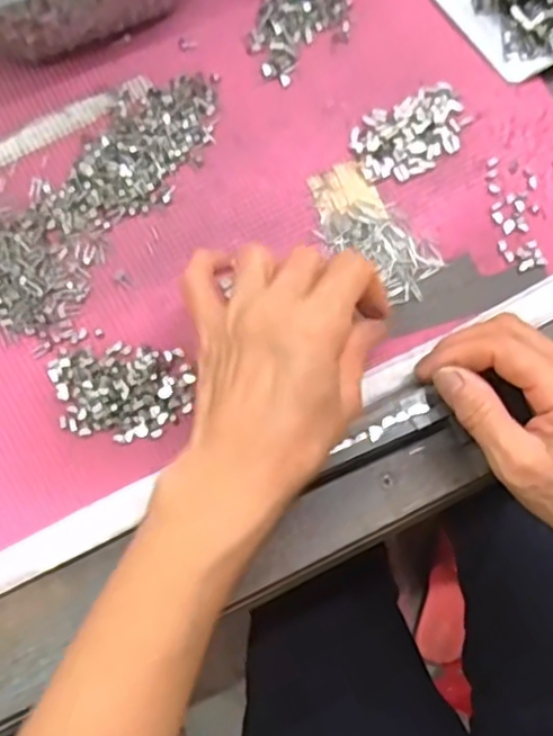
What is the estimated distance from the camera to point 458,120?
450 mm

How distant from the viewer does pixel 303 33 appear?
1.555ft

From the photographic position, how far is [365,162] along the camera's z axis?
0.442m

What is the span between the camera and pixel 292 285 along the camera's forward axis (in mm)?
337

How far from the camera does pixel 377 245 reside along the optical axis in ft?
1.393

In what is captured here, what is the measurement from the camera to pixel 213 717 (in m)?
0.959

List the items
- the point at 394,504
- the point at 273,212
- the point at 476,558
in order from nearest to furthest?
the point at 394,504, the point at 273,212, the point at 476,558

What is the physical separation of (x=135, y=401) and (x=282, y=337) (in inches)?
4.48

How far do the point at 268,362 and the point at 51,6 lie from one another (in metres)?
0.249

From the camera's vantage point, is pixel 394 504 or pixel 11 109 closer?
pixel 394 504

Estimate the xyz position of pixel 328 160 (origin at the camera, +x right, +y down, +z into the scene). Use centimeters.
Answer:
(3.2, -11.6, 44.5)

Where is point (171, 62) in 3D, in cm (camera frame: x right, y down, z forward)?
(-6.0, -17.7, 47.3)

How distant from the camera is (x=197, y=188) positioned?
0.443m

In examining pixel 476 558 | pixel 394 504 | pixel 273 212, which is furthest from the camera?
pixel 476 558

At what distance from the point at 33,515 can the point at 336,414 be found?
0.174 meters

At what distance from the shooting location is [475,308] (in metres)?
0.411

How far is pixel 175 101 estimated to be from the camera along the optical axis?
45.8cm

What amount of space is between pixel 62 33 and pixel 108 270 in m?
0.136

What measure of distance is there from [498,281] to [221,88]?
200 millimetres

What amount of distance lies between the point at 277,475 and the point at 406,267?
0.168 m

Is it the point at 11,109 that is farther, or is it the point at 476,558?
the point at 476,558

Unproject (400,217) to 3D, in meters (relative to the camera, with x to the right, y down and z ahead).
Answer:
(0.072, -0.082, 0.430)
